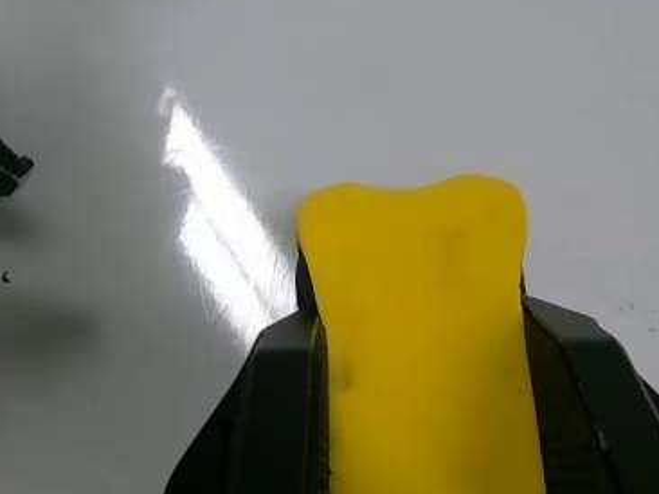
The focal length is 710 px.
Query: How far away from the viewer does the spot at pixel (258, 105) sit? A rough figure will do. Reply in plain English.
Result: 137 mm from the camera.
Query: Given the point at (422, 375) and the spot at pixel (341, 65), return the one closer to the camera. Reply in plain English.
Result: the point at (422, 375)
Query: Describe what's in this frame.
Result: A large yellow piece with a wavy top edge sits between dark gripper parts over a shiny grey-white surface, with a bright glare streak to its left and a bit of a black object at the left edge.
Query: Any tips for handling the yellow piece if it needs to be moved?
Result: Grip it gently by its two sides and lift it clear of the surface before moving it.
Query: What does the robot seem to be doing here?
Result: It may be holding or positioning something over the smooth surface, but one frame doesn't make the exact task clear.
Query: Say the depth of the spot at pixel (157, 305). A rough figure will do. Reply in plain English.
Result: About 120 mm.
